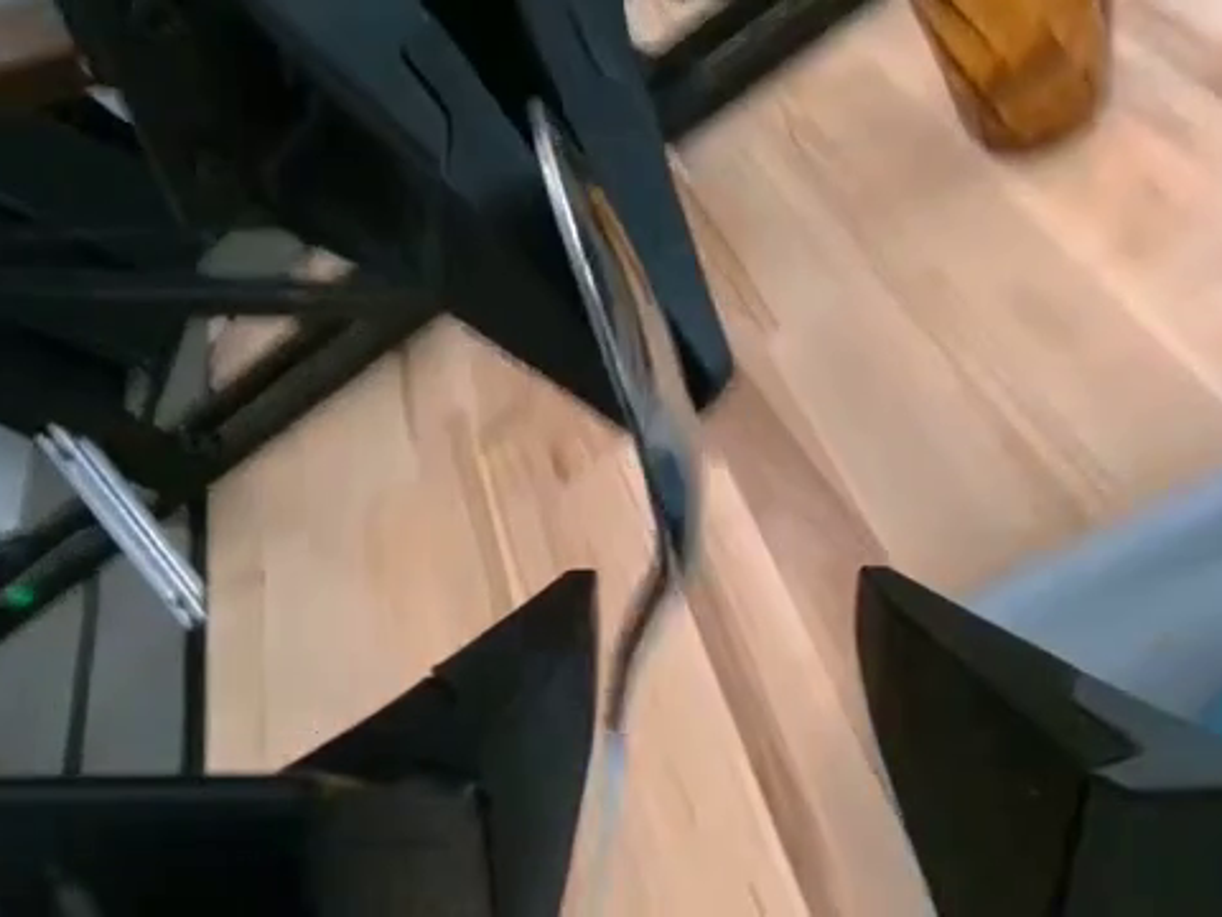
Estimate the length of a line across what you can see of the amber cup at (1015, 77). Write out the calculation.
Real size: about 6.9 cm
Endpoints: (945, 77), (1106, 77)
Size in the image = 1106 - 945 = 161 px
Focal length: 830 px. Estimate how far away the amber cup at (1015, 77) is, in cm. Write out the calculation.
Depth = focal length * real size / size in the image = 830 * 6.9 / 161 = 35.6 cm
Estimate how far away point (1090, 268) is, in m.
0.349
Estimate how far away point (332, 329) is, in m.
0.589
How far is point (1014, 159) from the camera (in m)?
0.392
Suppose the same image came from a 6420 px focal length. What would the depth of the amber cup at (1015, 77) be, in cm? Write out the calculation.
Depth = focal length * real size / size in the image = 6420 * 6.9 / 161 = 275.1 cm
